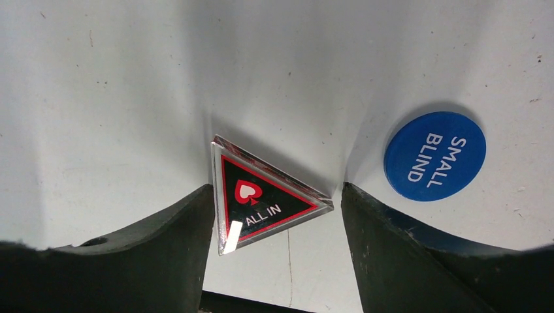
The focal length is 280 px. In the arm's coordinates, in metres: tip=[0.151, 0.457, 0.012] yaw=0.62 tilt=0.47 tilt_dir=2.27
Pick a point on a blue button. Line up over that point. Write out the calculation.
Blue button: at (435, 152)
Where the gripper would land: (278, 189)
Gap right in the image ≈ 0.077 m
Gap up in the image ≈ 0.022 m
Image right, in the arm's axes = (cos(yaw), sin(yaw)) = (cos(0.62), sin(0.62)) = (0.814, 0.581)
Image up, in the arm's axes = (-sin(yaw), cos(yaw)) = (-0.581, 0.814)
Move = gap right × image right + gap up × image up = 0.077 × (0.814, 0.581) + 0.022 × (-0.581, 0.814) = (0.050, 0.063) m
Goal = tip + move = (0.151, 0.457) + (0.050, 0.063) = (0.201, 0.520) m
Distance to move = √(0.050² + 0.063²) = 0.080 m
Lined up before the move (within 0.02 m)? 0.080 ≥ 0.02, so no
